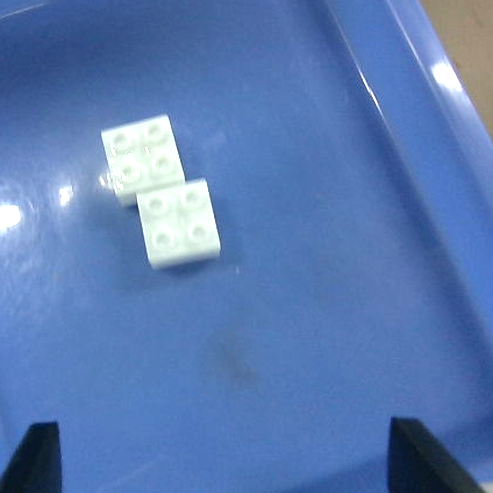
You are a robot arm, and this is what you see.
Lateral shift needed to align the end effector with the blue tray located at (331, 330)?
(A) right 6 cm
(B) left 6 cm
A

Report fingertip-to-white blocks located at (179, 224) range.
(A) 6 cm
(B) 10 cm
B

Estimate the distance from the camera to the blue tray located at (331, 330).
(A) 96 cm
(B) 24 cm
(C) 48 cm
B

